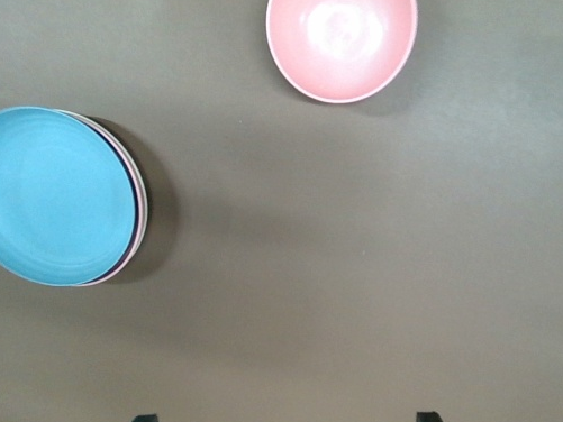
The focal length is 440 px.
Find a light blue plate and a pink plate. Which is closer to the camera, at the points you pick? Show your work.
Light blue plate: at (44, 192), depth ≈ 49.3 cm
Pink plate: at (339, 43), depth ≈ 43.5 cm
Comparison: 43.5 < 49.3
Closer to the camera: pink plate
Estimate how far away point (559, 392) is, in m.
0.54
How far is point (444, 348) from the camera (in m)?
0.53
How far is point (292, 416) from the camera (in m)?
0.59
